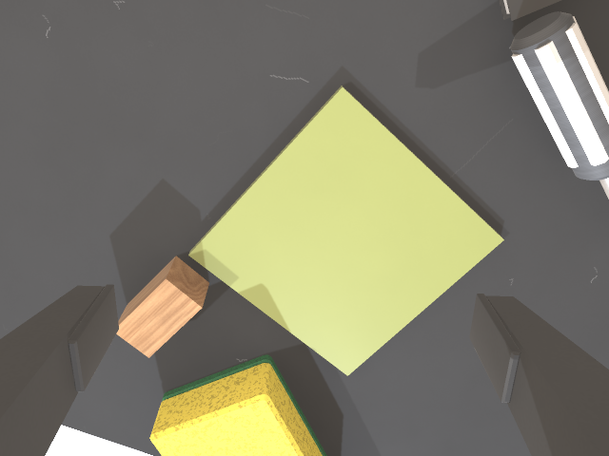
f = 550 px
Query: Next: depth of the tile at pixel (344,236) minus depth of the screwdriver at pixel (579,111).
Result: 4.3cm.
Query: I want to know how far the block at pixel (163,307) is from the camera.
Result: 25.8cm.
Query: In three-dimensional space, how far apart are the block at pixel (163,307) and the screwdriver at pixel (579,111)?
Result: 19.9cm.
Query: Tell me the distance from the viewpoint to pixel (242,414).
Result: 27.1cm.
Query: Can you tell me whether pixel (338,442) or pixel (156,228) is closer to the camera?
Result: Pixel (156,228).
